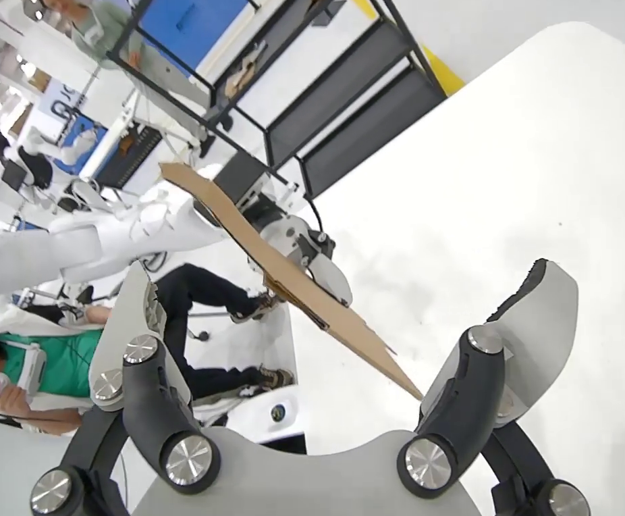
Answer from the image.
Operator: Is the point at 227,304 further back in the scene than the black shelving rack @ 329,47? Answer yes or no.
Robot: no
